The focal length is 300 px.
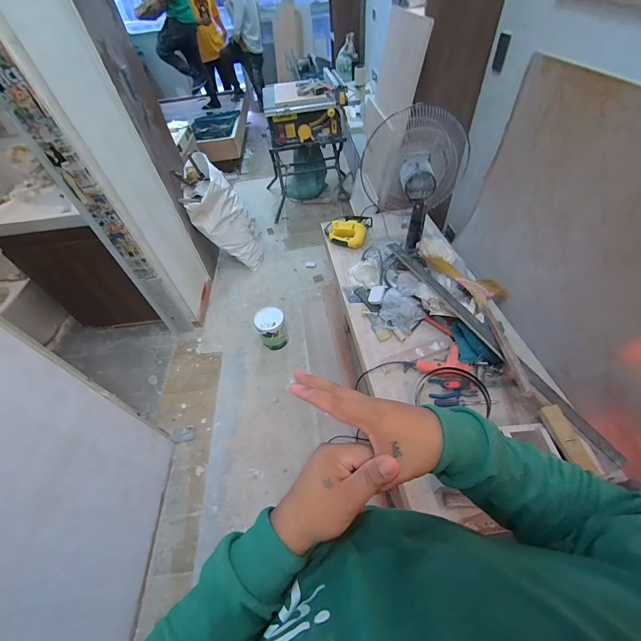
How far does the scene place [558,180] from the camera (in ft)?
3.316

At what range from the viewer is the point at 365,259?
1.386 metres

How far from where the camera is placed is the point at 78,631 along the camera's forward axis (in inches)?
32.25

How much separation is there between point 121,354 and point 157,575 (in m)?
1.185

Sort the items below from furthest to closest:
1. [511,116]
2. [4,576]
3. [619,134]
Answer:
[511,116]
[619,134]
[4,576]

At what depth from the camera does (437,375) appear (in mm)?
1009

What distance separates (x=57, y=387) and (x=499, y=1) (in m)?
2.122

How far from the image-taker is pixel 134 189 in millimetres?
1363

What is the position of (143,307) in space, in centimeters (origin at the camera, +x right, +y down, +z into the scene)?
(-114.1, -8.6, 191.2)

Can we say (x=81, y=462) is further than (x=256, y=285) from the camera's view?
No

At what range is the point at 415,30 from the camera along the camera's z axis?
4.094 feet

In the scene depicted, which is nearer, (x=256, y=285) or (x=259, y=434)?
(x=259, y=434)

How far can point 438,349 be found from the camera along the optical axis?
1063mm

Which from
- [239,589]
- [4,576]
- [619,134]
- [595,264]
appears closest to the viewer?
[239,589]

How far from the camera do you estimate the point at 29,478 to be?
30.66 inches

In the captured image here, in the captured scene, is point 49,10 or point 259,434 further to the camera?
point 259,434

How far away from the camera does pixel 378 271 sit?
134.0 centimetres

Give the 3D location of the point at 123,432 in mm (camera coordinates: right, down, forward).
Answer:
(-736, 420, 1112)

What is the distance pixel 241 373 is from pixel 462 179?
1615 mm

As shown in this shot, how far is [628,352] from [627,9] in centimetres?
90.9

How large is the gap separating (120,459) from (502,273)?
174.3 cm

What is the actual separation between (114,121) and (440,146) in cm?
135.9

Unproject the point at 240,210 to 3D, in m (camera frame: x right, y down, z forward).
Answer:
(-0.543, -0.743, 2.006)
